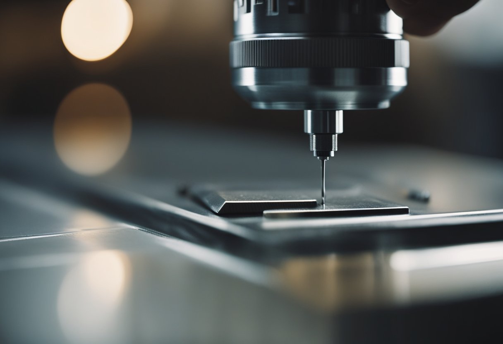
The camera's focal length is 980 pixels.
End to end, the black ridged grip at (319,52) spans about 2 inches.
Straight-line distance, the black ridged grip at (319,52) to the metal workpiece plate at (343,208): 2 inches.
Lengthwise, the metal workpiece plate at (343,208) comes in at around 2 inches.
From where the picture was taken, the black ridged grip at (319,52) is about 11 inches away.
